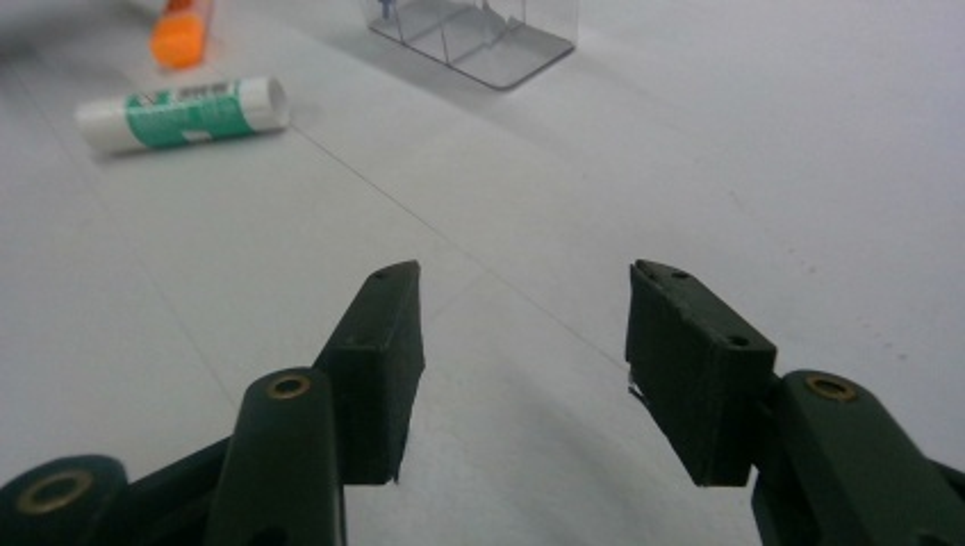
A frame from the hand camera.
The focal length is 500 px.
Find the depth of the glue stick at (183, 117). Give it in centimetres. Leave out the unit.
23.7
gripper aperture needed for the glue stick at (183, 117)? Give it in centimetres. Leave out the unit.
2.5
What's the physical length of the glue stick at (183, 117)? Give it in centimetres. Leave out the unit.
10.0
